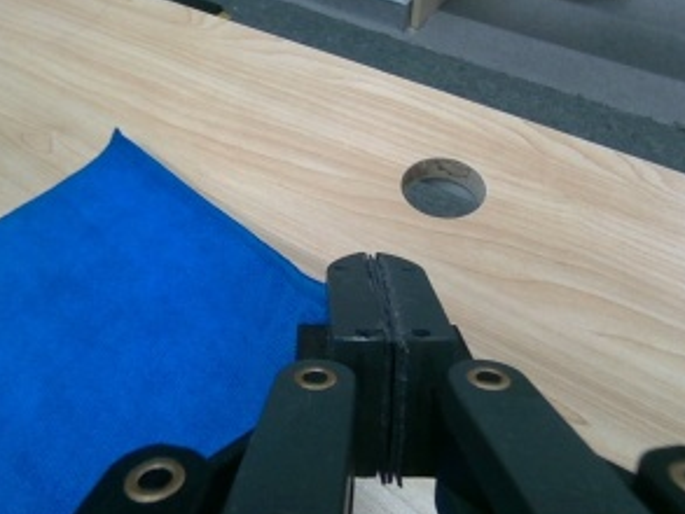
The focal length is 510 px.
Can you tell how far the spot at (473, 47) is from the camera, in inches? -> 56.2 in
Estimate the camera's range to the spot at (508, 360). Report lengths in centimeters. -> 24.0 cm
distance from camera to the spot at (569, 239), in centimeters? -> 28.3 cm
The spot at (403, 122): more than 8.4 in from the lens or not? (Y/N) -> Y
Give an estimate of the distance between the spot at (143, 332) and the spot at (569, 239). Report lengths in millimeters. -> 231 mm
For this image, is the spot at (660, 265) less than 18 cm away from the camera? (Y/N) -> N
